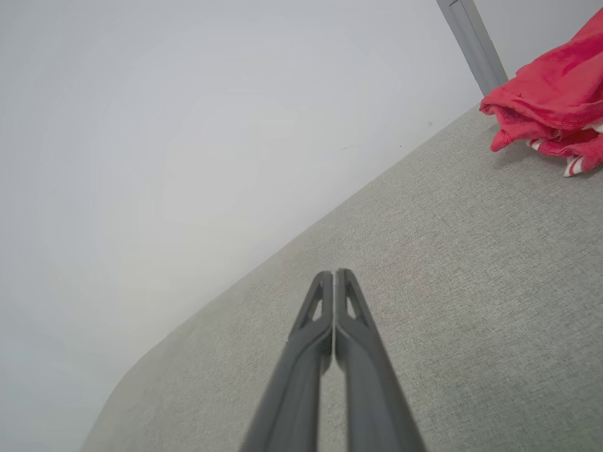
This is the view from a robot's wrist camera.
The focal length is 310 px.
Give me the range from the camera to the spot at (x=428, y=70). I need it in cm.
About 53.3 centimetres
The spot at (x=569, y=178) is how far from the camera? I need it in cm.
About 21.1 centimetres
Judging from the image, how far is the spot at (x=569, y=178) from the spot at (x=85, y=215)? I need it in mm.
About 773 millimetres
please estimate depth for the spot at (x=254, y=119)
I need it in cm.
About 57.1 centimetres
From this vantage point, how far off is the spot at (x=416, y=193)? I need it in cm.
About 33.1 centimetres
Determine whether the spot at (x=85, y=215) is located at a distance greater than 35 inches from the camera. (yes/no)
No
